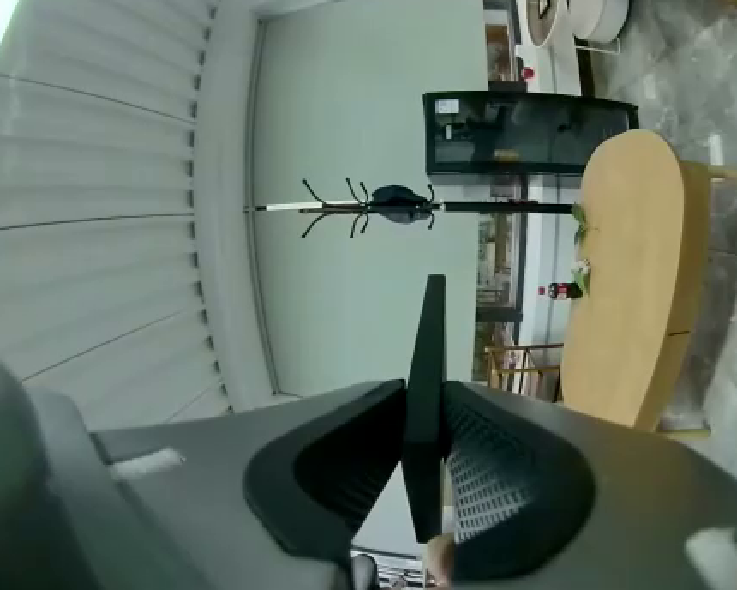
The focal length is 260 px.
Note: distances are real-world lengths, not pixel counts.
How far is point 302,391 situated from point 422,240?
1.74 meters

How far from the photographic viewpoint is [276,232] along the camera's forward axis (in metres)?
2.00

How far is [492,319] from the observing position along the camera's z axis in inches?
67.14

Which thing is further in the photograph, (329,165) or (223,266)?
(223,266)

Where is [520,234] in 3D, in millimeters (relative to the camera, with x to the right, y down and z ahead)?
(1029, -406, 1535)

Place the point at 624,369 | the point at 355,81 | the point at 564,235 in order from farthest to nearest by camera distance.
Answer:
the point at 355,81
the point at 564,235
the point at 624,369

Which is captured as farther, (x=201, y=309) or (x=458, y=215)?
(x=201, y=309)

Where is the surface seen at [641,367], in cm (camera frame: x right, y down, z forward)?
(61.7, 20.0, 39.5)

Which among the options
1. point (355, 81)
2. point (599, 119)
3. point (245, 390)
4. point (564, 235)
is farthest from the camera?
point (245, 390)

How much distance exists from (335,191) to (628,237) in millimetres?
1689

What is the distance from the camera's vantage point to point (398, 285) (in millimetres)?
1813

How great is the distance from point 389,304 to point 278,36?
93.27 inches

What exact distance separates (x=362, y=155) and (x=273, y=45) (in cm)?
133.5

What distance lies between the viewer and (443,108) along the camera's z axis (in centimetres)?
92.2

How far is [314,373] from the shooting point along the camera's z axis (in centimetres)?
227.8

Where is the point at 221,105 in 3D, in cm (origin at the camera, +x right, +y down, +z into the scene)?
(-117.5, -134.7, 158.8)

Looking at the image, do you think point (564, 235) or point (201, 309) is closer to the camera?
point (564, 235)

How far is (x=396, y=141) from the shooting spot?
1.51 meters

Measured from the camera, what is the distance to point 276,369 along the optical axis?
7.910 ft

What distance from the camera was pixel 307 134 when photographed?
1688 mm

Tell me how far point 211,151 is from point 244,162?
0.950 ft

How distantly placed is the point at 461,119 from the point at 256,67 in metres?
1.90

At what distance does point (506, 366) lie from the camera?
177.5cm
